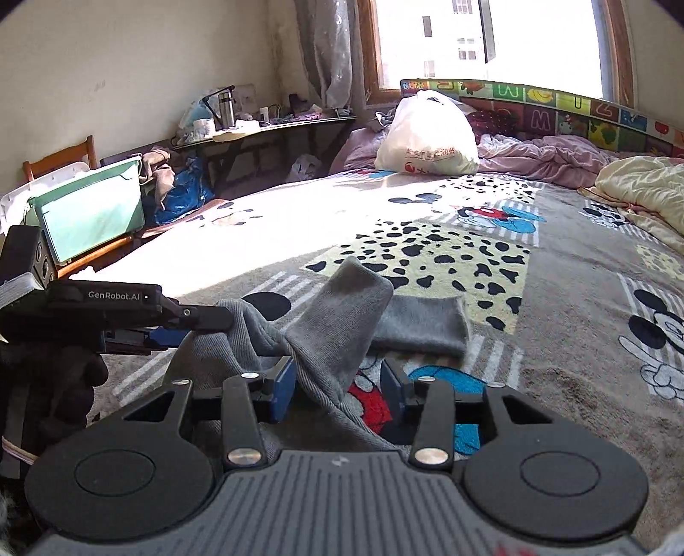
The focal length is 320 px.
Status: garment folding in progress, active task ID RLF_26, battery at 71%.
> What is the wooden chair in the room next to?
The wooden chair is next to the desk along the wall.
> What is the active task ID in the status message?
RLF_26
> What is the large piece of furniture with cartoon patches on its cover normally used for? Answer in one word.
Sleeping
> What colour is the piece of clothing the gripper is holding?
Grey
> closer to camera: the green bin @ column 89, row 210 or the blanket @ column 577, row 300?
Between the blanket @ column 577, row 300 and the green bin @ column 89, row 210, the nearer to the camera turns out to be the blanket.
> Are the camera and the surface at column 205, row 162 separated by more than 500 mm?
Yes
